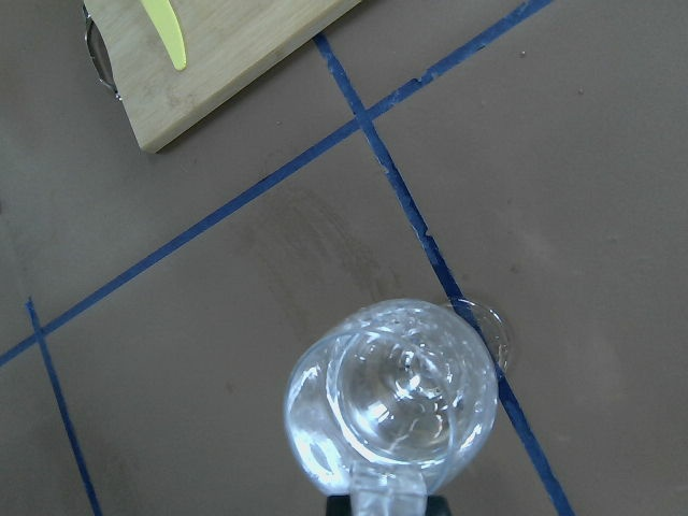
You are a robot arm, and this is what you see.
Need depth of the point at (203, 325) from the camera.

0.436 metres

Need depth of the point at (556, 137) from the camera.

0.334 metres

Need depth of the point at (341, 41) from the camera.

0.396 metres

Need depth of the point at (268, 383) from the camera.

0.410 metres

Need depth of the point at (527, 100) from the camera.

0.342 metres

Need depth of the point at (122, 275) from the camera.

0.473 metres

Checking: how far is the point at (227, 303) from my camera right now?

0.427 metres

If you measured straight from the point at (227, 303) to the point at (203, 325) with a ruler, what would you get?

0.031 metres

